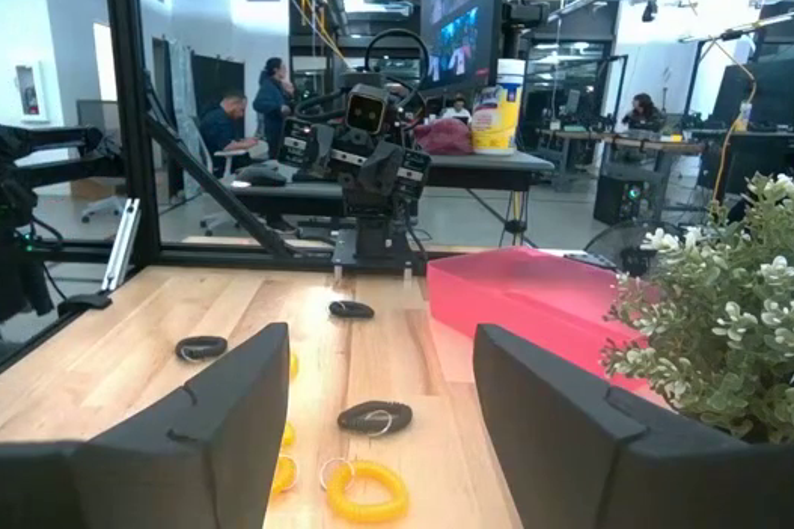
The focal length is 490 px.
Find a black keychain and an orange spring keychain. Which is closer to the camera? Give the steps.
Black keychain: pixel (377, 418), depth ≈ 40.7 cm
Orange spring keychain: pixel (363, 467), depth ≈ 35.2 cm
Depths: 35.2 < 40.7
Answer: orange spring keychain
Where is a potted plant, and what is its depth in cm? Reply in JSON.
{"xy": [725, 309], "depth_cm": 24.5}
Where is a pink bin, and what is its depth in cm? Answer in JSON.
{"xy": [528, 290], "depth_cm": 69.9}
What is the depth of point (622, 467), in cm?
6.0
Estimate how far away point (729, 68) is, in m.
4.11
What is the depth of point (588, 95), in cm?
486.7
